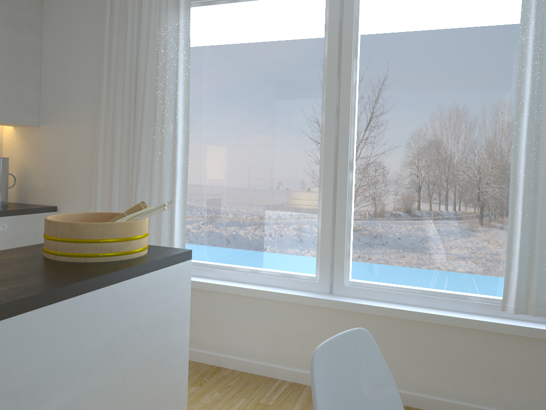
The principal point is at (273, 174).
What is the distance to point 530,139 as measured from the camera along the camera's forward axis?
2.33 m

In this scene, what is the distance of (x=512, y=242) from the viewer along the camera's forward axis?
7.86 ft

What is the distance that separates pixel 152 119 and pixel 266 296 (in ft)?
4.51

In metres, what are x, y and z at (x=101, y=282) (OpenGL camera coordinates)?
(-0.53, -0.33, -1.46)

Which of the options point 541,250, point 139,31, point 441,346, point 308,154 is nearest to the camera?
point 541,250

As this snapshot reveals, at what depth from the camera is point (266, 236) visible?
120 inches

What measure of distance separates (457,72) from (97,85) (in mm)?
2432

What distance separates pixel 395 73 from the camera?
2.74 m

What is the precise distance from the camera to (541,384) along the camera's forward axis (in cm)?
239

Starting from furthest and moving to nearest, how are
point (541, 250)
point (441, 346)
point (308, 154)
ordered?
point (308, 154), point (441, 346), point (541, 250)

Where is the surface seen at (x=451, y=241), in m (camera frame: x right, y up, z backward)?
(0.99, -0.37, -2.63)

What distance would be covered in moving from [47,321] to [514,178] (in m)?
2.20

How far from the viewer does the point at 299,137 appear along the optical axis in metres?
2.95

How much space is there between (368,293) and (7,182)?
2.75m

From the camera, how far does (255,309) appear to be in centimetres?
297

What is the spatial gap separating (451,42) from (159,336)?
2134 millimetres

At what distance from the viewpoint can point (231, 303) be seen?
3031mm

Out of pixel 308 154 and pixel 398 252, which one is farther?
pixel 308 154

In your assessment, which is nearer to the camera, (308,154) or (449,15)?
(449,15)

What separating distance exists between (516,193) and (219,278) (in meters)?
1.85

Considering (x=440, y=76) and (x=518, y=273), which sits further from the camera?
(x=440, y=76)

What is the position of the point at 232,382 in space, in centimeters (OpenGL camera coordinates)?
(-25, -125, -284)

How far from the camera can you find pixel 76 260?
5.37 ft
